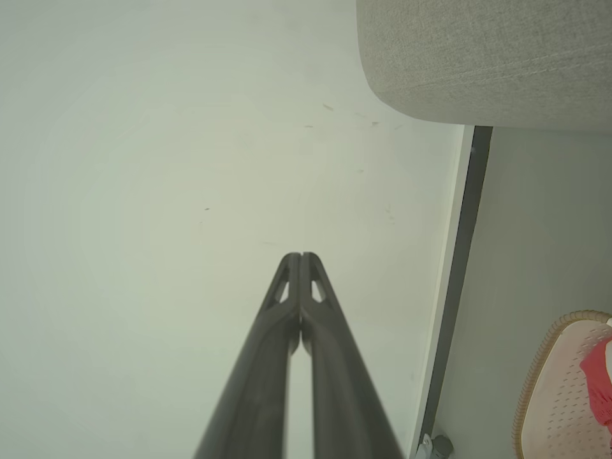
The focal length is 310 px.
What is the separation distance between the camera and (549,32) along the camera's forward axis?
0.15 m

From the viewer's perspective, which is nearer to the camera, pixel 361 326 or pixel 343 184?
pixel 343 184

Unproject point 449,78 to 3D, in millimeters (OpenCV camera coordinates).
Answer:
(117, -123, 257)

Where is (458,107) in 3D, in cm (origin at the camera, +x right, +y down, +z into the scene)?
(14.2, -11.3, 29.0)

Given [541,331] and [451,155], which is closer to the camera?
[541,331]

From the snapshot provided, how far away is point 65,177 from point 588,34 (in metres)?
0.74

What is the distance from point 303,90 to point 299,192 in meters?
0.18

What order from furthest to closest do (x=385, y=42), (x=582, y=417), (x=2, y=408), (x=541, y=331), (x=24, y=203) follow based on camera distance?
(x=2, y=408)
(x=24, y=203)
(x=541, y=331)
(x=582, y=417)
(x=385, y=42)

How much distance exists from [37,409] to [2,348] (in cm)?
21.7

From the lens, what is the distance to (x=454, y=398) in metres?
0.80

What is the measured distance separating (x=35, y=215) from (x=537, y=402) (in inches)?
36.08

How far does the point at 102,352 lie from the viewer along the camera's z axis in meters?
0.74

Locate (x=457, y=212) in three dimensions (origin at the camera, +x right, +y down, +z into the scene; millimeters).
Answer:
(326, -37, 661)

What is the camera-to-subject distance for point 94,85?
54.8cm

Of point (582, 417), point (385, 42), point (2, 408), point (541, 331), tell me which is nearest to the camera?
point (385, 42)

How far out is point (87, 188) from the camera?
1.984 ft

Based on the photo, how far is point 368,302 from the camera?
2.431 feet

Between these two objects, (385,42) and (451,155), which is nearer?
(385,42)

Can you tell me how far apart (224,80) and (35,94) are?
32.7 cm

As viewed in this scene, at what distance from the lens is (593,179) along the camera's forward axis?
0.43 meters

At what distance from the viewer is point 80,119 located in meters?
0.56

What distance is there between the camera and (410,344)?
0.80m

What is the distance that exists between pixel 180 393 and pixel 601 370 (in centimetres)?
87.6
